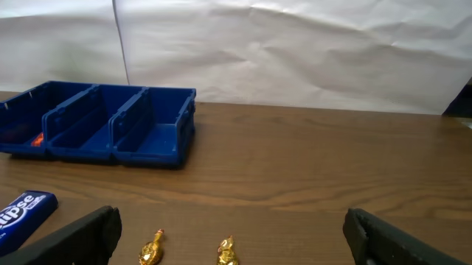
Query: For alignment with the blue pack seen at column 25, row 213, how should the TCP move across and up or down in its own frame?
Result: left 23.3 centimeters, down 12.8 centimeters
